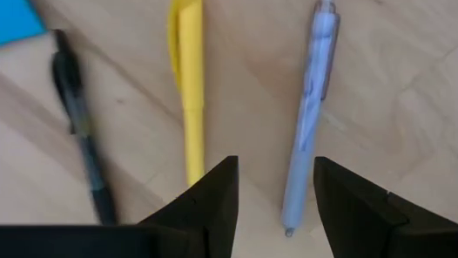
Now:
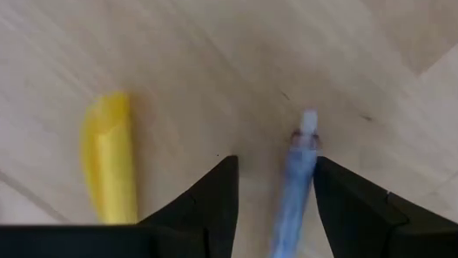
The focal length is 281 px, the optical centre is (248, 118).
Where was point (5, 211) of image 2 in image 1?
[104, 86]
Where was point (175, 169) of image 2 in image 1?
[232, 48]
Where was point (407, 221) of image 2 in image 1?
on the gripper
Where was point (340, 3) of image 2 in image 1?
out of view
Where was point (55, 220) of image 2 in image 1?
[140, 93]
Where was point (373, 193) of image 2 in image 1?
on the gripper
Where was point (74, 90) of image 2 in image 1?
out of view
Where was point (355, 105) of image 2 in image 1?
out of view
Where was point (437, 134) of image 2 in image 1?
[433, 15]
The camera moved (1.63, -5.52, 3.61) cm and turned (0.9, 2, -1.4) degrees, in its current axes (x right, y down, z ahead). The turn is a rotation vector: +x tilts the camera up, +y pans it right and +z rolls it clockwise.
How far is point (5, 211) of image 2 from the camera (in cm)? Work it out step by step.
In image 1: (104, 86)
Lens distortion: small
Corrected for the turn = (104, 86) rotated by (-0.9, -2, 1.4) degrees = (92, 86)
Shift in y = 86 - 211 = -125 px
Pixels from centre = 86 - 118 = -32 px
Depth = (focal length * move down - pixels from centre * move ahead) / shift = (281 * (-5.52) - (-32) * 3.61) / (-125) = (-1551.12 - (-115.52)) / (-125) = -1435.6 / (-125) = 11.5 cm
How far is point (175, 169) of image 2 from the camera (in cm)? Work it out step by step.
In image 1: (232, 48)
Lens distortion: small
Corrected for the turn = (232, 48) rotated by (-0.9, -2, 1.4) degrees = (224, 52)
Shift in y = 52 - 169 = -117 px
Pixels from centre = 52 - 118 = -66 px
Depth = (focal length * move down - pixels from centre * move ahead) / shift = (281 * (-5.52) - (-66) * 3.61) / (-117) = (-1551.12 - (-238.26)) / (-117) = -1312.86 / (-117) = 11.2 cm
